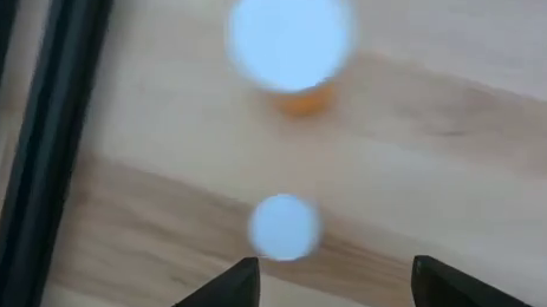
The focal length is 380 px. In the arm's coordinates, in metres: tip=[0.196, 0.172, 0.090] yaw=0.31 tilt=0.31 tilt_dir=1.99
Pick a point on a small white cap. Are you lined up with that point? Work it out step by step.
Small white cap: pixel (285, 220)
Where the gripper would land: (325, 234)
Offset right in the picture ≈ -0.018 m
Offset up in the picture ≈ 0.013 m
Picture right, in the arm's axes = (cos(yaw), sin(yaw)) = (cos(0.31), sin(0.31)) = (0.952, 0.305)
Picture up, in the arm's axes = (-sin(yaw), cos(yaw)) = (-0.305, 0.952)
Move = offset right × picture right + offset up × picture up = -0.018 × (0.952, 0.305) + 0.013 × (-0.305, 0.952) = (-0.021, 0.007) m
New position = tip + move = (0.196, 0.172) + (-0.021, 0.007) = (0.175, 0.179) m
Length of the move = √((-0.021)² + 0.007²) = 0.022 m
Lined up (within 0.02 m)? 0.022 ≥ 0.02, so no
